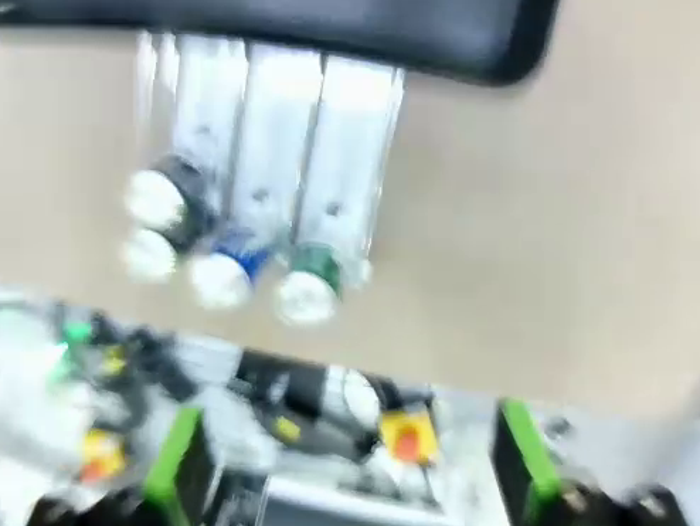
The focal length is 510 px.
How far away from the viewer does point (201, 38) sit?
46.8 cm

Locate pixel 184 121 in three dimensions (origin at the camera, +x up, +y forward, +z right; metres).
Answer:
(0.145, 0.500, -0.171)

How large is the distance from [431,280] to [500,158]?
0.150 meters

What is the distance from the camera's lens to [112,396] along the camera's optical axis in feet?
2.678

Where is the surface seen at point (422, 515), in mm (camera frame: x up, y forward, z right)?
(-436, 812, 123)

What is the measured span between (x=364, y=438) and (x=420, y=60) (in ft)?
1.937

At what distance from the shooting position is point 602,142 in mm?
478

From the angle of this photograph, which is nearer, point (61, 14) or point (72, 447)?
point (61, 14)

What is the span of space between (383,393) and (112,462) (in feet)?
1.691

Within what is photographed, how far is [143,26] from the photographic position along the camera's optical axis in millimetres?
460

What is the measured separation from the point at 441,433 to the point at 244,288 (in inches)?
19.46

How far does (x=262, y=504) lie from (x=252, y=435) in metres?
0.127

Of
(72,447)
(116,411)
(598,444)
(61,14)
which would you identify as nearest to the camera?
(61,14)

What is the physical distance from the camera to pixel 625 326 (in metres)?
0.554

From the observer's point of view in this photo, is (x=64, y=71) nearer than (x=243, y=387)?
Yes

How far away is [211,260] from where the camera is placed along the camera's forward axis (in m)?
0.409

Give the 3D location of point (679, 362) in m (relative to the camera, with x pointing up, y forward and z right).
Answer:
(-0.132, 0.567, 0.427)

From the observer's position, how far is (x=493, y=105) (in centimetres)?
47.6

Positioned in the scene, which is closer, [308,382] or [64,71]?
[64,71]

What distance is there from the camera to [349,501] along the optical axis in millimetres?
814

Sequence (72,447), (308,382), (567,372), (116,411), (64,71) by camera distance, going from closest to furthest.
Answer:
(64,71), (567,372), (308,382), (116,411), (72,447)

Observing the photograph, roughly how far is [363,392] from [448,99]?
484 mm

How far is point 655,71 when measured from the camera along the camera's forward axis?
44.3 centimetres
